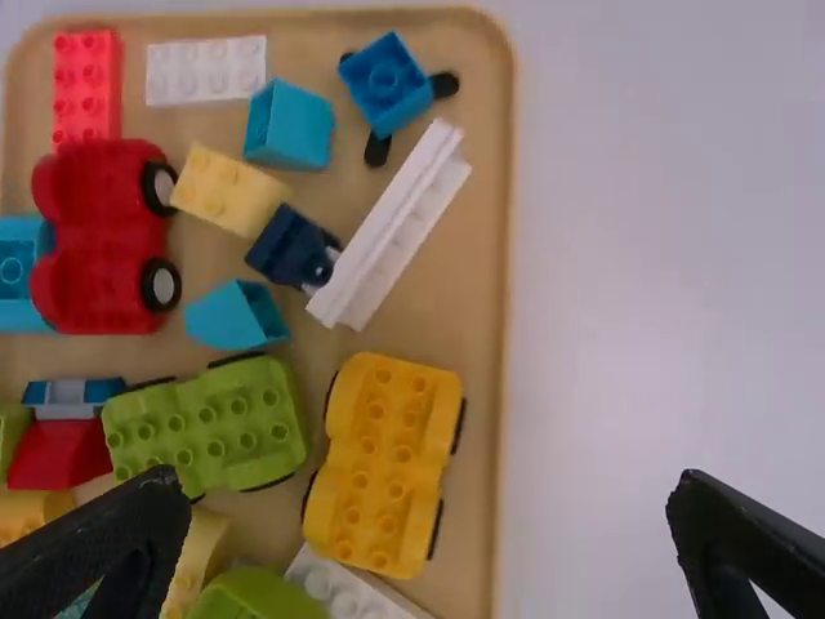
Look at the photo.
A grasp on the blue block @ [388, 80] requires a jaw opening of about 32 mm.
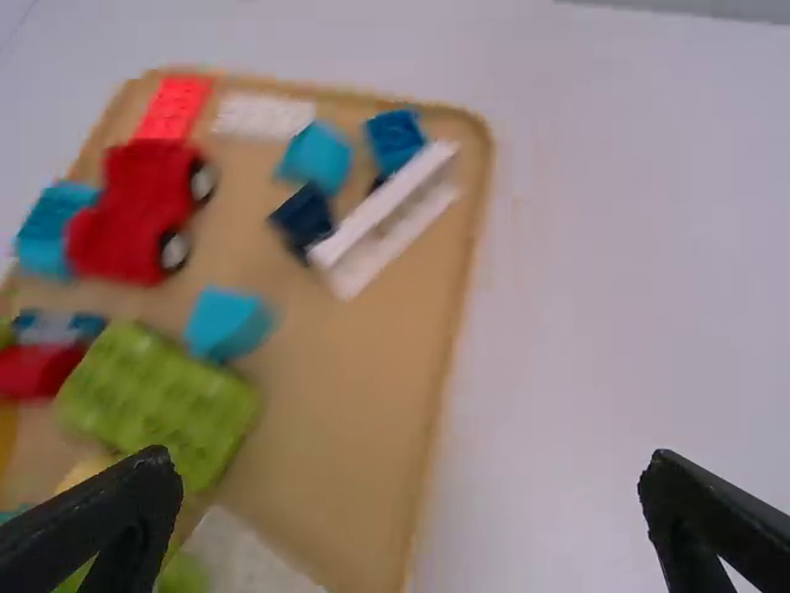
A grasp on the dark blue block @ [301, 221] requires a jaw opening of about 33 mm.
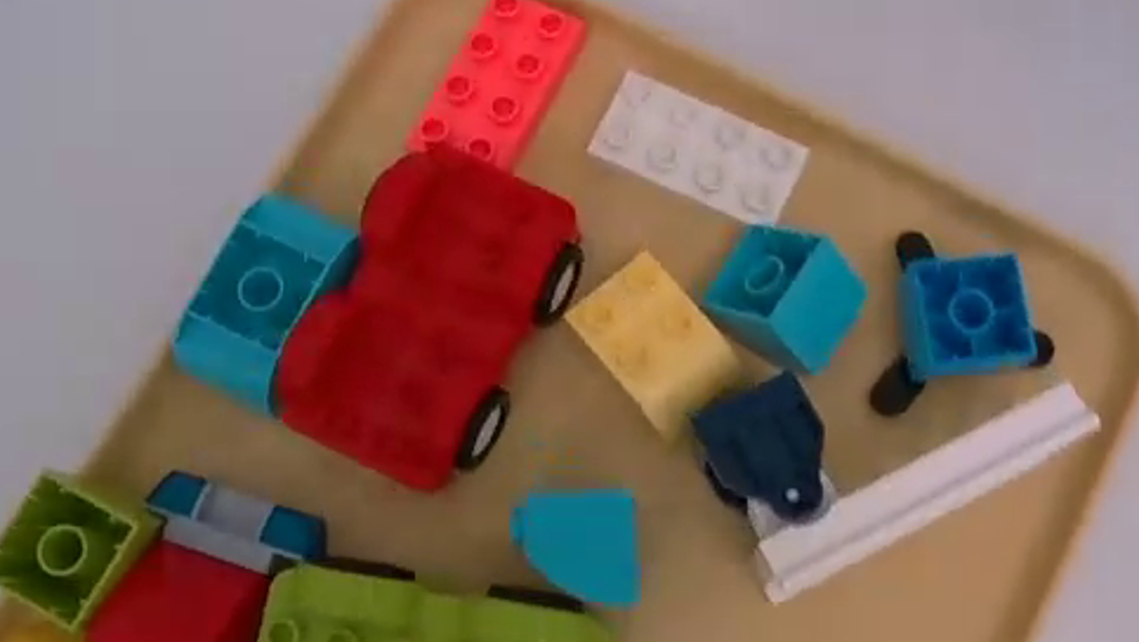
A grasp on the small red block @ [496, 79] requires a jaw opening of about 35 mm.
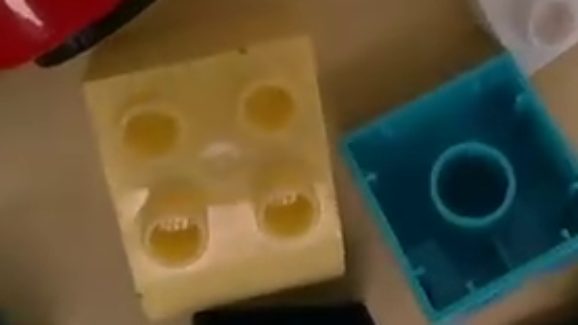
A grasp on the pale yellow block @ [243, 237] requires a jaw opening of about 32 mm.
